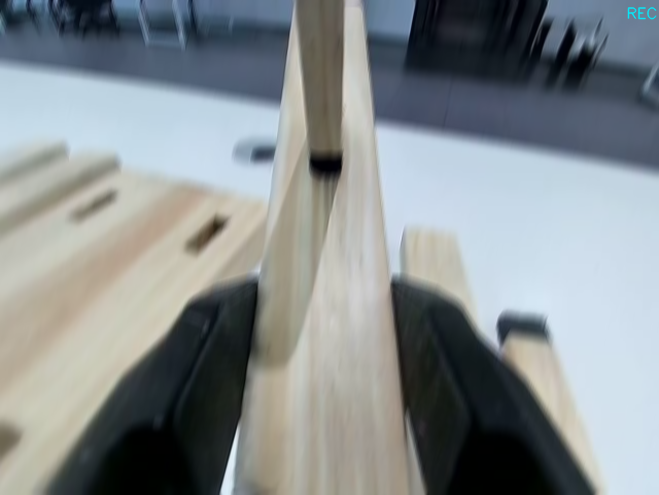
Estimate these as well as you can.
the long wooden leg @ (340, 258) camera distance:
103 mm
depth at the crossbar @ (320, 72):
88 mm
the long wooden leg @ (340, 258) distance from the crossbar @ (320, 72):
54 mm
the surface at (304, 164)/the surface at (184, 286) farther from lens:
the surface at (184, 286)
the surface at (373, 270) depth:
100 mm
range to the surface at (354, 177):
121 mm
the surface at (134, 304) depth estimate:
155 mm
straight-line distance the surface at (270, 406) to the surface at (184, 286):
109 mm
